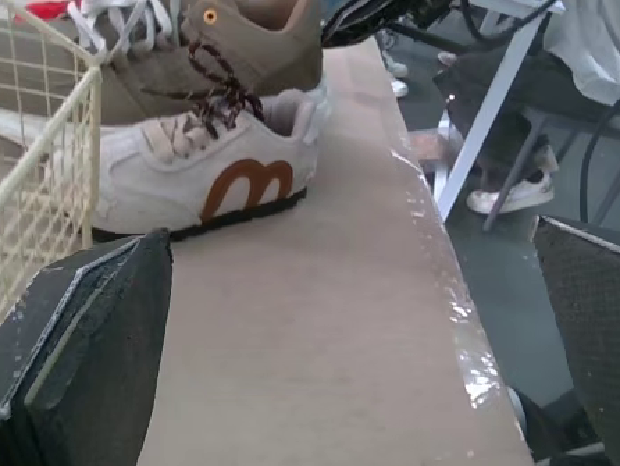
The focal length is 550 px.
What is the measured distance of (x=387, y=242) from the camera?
0.354 m

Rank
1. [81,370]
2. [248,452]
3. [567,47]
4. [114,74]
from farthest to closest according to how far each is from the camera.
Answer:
[567,47] → [114,74] → [248,452] → [81,370]

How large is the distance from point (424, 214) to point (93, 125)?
0.237 metres

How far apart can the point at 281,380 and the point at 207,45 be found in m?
0.208

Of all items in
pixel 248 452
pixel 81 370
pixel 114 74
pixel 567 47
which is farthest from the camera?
pixel 567 47

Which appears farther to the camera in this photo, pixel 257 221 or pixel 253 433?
pixel 257 221

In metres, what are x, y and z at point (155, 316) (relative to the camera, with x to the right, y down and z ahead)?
(-0.025, 0.013, 0.088)

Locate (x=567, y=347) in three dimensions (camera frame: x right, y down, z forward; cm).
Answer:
(4.4, 1.9, 9.4)

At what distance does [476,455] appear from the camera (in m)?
0.249

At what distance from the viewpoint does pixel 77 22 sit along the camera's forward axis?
12.69 inches

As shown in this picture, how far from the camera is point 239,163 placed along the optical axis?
301 mm

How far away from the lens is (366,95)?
0.517m

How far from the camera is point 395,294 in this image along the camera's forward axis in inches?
12.55

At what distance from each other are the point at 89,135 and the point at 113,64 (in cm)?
11.0

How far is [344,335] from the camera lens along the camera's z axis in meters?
0.286

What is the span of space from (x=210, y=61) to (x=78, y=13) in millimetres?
84

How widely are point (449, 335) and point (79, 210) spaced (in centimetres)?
20.5

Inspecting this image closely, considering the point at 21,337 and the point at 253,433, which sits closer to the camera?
the point at 21,337

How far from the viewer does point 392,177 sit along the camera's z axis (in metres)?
0.415

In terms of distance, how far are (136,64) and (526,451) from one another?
296 millimetres

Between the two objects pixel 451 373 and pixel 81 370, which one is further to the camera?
pixel 451 373

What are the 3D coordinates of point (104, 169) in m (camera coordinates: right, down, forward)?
(-0.107, -0.034, 0.282)

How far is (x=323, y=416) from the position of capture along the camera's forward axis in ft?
0.813
